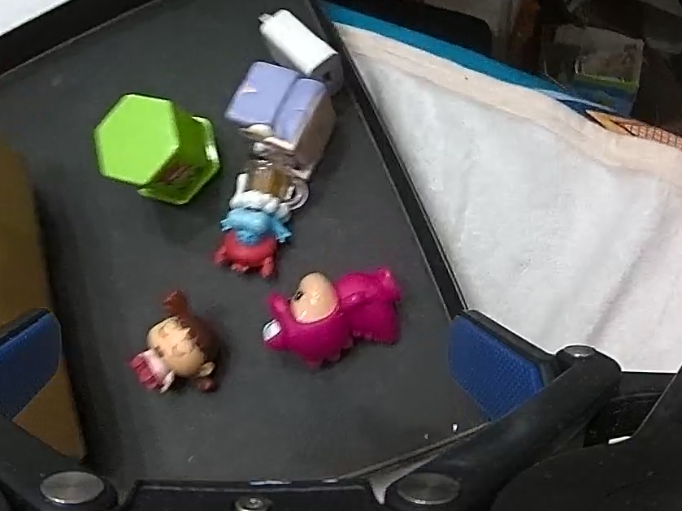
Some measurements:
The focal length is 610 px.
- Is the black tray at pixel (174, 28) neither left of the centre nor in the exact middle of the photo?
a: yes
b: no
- b
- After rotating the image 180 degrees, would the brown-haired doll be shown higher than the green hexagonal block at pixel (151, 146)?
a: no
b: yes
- b
